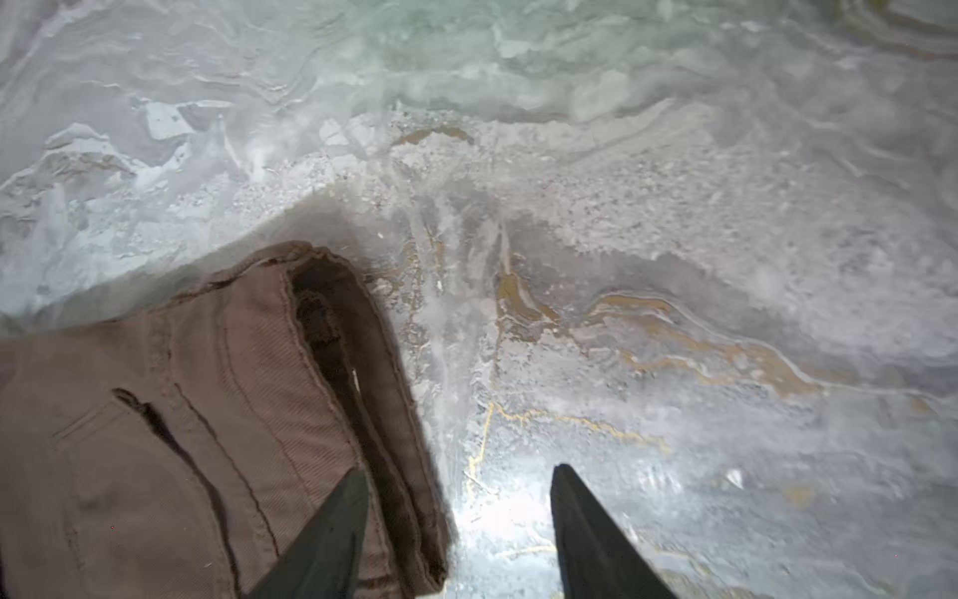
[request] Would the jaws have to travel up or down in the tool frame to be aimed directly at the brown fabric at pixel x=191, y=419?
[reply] The gripper should go down.
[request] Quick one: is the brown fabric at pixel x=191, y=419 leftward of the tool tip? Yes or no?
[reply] Yes.
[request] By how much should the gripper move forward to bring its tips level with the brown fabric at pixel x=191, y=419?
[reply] It's 6.2 centimeters.
